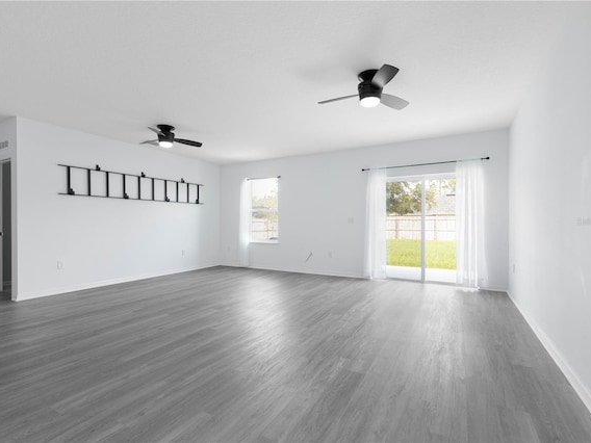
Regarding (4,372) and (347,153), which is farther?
(347,153)

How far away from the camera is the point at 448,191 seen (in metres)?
5.84

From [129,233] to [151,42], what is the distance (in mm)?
4248

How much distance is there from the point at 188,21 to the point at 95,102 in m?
2.31

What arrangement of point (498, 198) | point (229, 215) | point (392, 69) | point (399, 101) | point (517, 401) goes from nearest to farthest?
point (517, 401)
point (392, 69)
point (399, 101)
point (498, 198)
point (229, 215)

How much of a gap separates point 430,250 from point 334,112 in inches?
126

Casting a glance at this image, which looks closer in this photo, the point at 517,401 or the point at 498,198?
the point at 517,401

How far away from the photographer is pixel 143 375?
2211 mm

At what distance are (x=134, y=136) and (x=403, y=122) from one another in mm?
4490

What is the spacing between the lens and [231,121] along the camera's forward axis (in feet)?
15.3

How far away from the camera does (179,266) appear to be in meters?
7.04

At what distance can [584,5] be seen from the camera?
7.01 ft

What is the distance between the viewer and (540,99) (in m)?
3.21

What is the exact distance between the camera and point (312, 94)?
12.2 feet

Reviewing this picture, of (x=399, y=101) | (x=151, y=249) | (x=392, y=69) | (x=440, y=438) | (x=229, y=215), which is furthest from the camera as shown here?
(x=229, y=215)

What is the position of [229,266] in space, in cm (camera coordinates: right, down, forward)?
(-168, 114, 792)

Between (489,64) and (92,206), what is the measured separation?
19.5 ft

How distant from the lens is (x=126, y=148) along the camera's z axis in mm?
5864

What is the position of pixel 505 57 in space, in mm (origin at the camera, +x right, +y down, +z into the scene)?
(1912, -1502, 2995)

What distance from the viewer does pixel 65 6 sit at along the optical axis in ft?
7.03

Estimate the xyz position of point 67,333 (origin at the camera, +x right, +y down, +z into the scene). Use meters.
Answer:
(-2.27, 1.11, 3.03)

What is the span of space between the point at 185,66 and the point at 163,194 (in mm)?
4112

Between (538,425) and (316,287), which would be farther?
(316,287)
